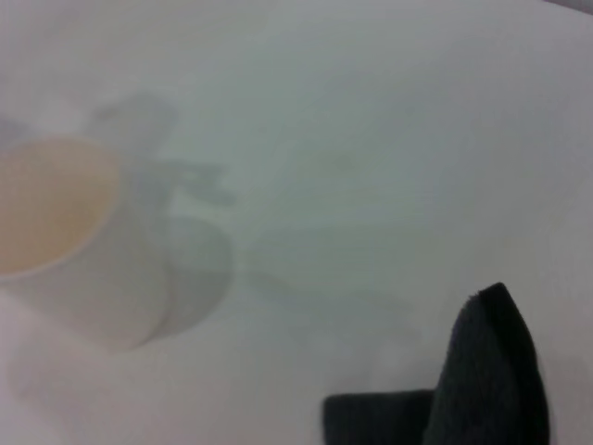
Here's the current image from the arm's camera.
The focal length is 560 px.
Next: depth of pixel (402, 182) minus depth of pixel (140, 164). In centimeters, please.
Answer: Something like -4.5 cm.
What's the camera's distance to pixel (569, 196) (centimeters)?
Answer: Pixel (569, 196) sits about 27.2 cm away.
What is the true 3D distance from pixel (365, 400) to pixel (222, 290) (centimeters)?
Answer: Best guess: 9.0 cm.
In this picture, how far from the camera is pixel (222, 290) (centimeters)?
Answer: It's 27.7 cm away.
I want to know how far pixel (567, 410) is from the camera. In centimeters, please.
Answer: The depth is 21.5 cm.
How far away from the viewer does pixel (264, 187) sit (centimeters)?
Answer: 31.3 cm from the camera.
